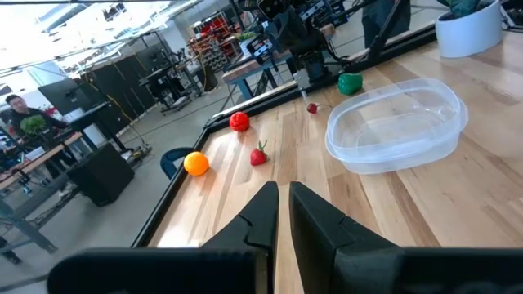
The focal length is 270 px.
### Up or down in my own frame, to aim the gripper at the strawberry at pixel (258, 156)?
down

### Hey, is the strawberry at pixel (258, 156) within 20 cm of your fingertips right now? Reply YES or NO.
NO

